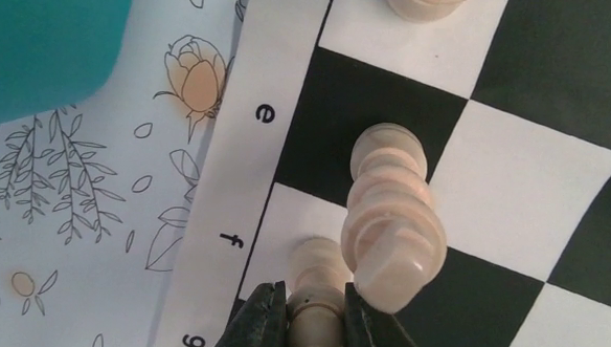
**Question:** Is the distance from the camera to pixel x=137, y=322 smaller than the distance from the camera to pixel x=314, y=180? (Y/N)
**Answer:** N.

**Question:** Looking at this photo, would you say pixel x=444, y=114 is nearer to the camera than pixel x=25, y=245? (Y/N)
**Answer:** Y.

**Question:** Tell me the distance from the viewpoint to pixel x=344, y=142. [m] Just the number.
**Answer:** 0.113

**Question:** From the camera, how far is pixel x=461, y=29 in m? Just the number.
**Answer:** 0.100

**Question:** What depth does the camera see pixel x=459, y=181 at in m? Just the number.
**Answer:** 0.111

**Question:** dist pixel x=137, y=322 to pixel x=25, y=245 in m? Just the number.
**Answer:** 0.042

